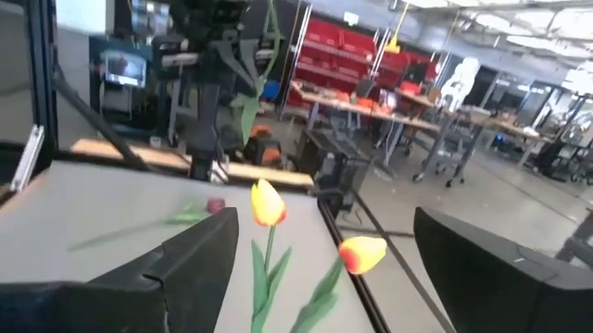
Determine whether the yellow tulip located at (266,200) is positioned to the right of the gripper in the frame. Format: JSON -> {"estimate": false}
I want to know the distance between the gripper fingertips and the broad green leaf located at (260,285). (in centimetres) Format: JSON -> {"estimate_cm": 22.9}
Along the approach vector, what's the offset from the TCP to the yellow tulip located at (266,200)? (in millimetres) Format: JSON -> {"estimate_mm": 180}
